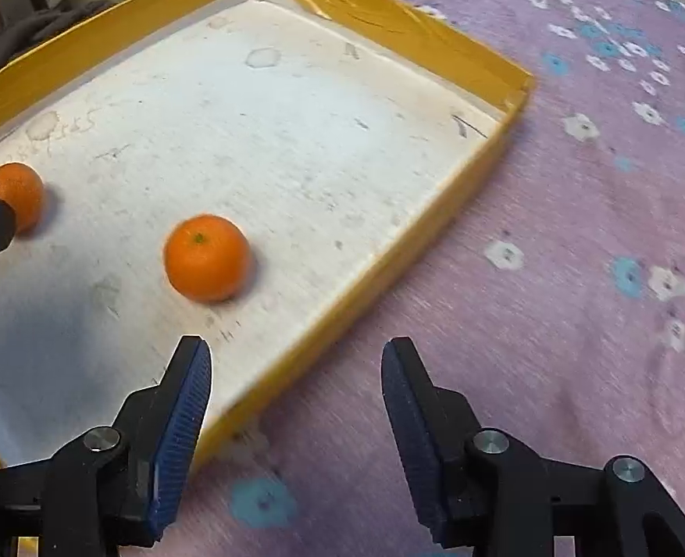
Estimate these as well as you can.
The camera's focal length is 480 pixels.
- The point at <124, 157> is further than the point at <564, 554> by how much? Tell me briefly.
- Looks like 7.9 cm.
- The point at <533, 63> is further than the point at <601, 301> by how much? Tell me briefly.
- Looks like 10.0 cm.
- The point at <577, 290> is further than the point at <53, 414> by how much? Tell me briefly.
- Looks like 5.0 cm.
